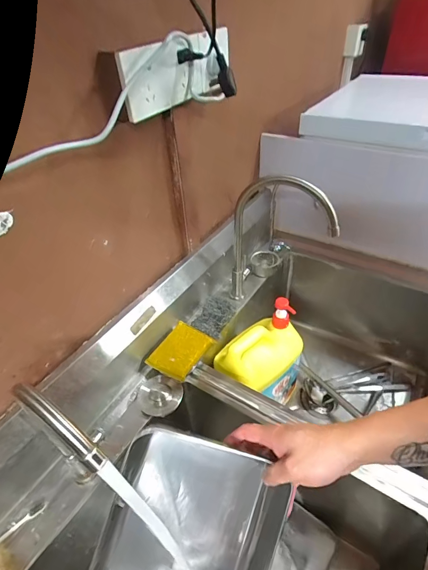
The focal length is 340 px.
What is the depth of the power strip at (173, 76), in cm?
54.8
